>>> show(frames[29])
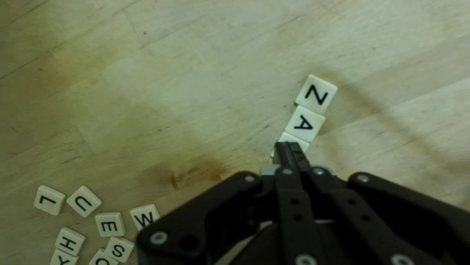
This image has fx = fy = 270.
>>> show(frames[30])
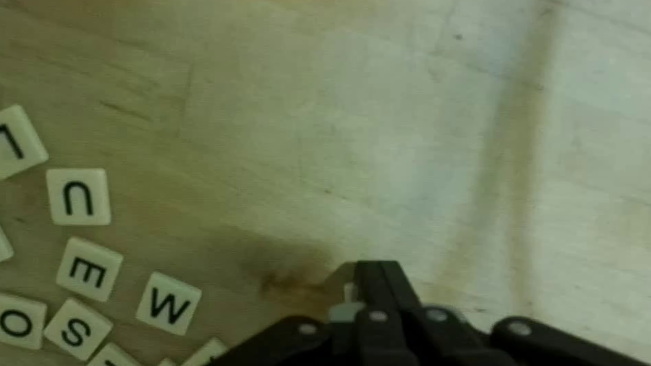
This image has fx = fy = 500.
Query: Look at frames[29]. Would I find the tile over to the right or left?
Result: left
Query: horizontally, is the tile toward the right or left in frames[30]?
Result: left
